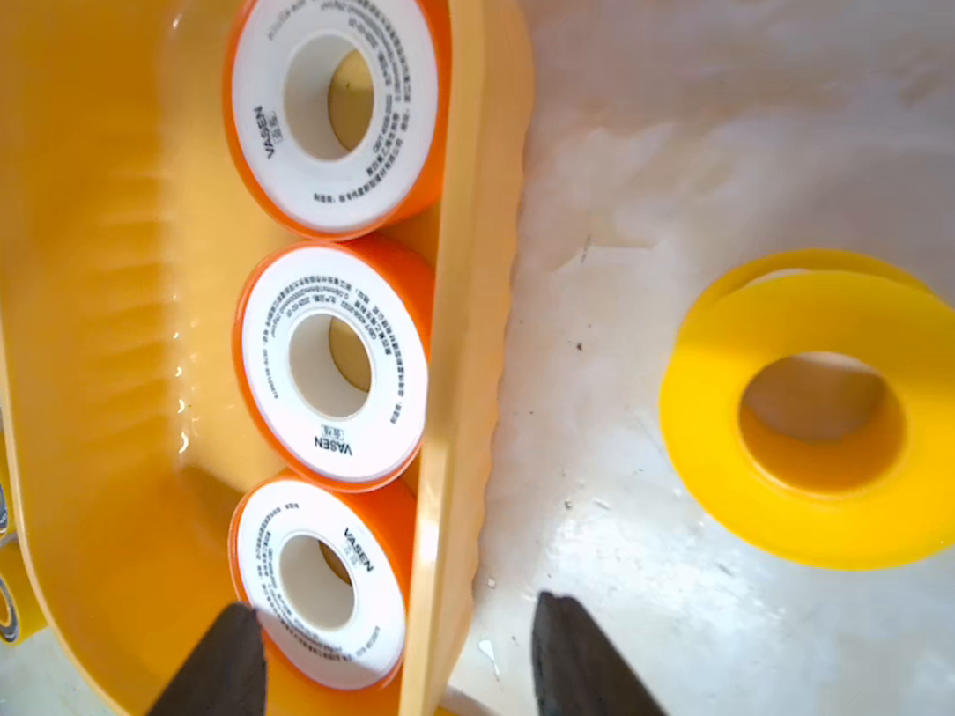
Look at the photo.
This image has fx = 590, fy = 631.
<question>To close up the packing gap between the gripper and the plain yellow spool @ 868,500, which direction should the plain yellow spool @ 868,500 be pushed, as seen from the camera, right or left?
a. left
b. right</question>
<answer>a. left</answer>
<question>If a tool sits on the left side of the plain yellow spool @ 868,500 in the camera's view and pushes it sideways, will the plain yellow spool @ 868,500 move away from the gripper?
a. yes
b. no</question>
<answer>a. yes</answer>
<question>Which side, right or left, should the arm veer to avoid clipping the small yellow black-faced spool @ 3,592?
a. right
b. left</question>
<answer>a. right</answer>
